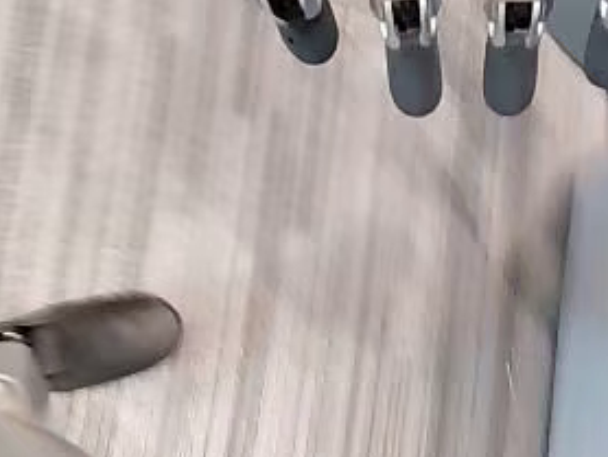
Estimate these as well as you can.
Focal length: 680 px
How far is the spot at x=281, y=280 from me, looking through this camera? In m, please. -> 0.599 m.
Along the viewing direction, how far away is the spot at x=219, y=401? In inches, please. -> 22.8 in.
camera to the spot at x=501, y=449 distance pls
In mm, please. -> 625 mm.
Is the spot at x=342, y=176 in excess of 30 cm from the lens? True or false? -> True.
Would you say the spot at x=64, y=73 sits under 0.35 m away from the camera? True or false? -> False.
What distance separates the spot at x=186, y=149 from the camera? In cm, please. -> 59.6 cm.
